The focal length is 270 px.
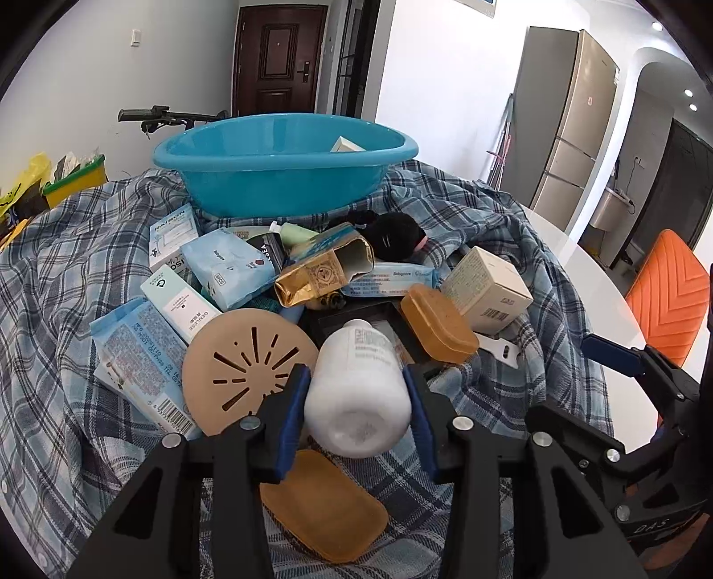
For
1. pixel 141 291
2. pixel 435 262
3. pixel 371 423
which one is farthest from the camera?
pixel 435 262

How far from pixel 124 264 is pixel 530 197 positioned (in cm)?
189.4

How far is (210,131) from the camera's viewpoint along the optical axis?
335 millimetres

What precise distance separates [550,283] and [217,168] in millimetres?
311

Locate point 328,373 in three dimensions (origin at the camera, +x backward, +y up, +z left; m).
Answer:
(-0.098, -0.027, 0.010)

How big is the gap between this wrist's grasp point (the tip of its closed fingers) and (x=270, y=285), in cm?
8.4

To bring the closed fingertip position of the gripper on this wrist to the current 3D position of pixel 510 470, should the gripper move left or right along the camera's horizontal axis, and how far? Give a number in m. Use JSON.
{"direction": "right", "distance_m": 0.046}

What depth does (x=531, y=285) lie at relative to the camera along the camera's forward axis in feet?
0.742

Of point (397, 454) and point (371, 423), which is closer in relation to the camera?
point (371, 423)

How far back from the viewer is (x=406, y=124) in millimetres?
1383

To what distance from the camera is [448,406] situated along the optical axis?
0.282 ft

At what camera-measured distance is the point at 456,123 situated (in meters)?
1.408

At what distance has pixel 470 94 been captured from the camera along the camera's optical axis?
125.3 cm

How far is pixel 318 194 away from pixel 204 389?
203 mm

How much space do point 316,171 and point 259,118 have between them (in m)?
0.306

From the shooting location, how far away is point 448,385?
16.3 cm

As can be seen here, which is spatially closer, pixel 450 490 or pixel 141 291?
pixel 450 490

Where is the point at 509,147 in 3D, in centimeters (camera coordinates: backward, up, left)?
(-145.5, 105.6, -105.3)

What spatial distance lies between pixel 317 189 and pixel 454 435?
0.232 m

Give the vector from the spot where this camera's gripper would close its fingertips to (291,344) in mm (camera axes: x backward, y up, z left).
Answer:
(-17, 10, 35)

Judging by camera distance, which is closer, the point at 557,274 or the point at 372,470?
the point at 372,470

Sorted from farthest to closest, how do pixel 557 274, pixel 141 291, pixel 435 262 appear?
pixel 557 274 → pixel 435 262 → pixel 141 291

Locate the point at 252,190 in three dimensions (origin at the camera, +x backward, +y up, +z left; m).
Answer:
(-0.226, 0.101, 0.096)

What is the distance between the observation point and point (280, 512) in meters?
0.094

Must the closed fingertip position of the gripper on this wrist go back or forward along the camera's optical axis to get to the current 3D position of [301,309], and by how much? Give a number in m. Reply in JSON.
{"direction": "forward", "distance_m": 0.057}

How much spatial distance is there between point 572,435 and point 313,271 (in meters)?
0.151

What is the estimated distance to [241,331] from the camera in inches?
5.25
